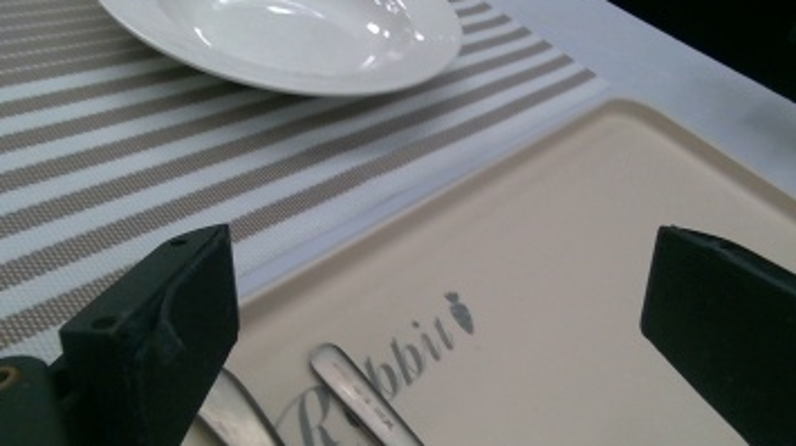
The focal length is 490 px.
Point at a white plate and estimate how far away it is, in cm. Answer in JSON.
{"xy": [306, 34], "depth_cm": 31.5}
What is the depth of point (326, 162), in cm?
24.7
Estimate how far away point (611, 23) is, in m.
0.493
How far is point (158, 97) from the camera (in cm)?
24.8
